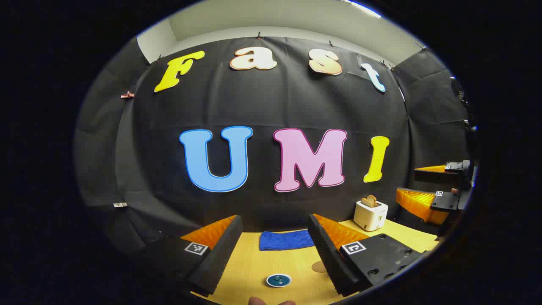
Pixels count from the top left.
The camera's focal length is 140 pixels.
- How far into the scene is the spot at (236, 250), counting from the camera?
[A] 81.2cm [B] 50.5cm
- B
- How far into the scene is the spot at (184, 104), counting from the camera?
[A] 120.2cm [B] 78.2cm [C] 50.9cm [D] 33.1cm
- C
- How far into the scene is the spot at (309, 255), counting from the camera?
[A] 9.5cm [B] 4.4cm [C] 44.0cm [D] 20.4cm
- C
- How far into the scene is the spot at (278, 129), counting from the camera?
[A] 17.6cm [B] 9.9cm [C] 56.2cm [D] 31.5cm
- C
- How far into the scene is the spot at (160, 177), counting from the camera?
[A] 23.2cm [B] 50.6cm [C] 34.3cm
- B
